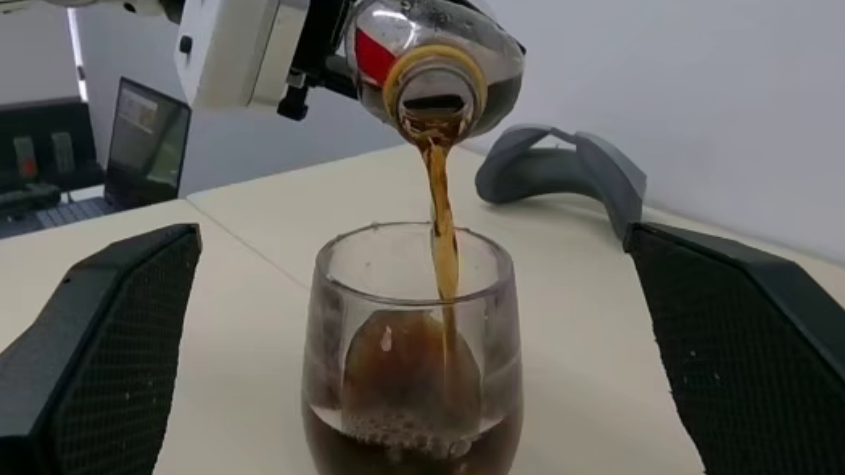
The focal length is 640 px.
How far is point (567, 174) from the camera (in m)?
0.638
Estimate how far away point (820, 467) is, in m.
0.061
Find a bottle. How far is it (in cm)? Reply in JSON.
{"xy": [424, 53], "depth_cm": 19.0}
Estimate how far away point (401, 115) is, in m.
0.194
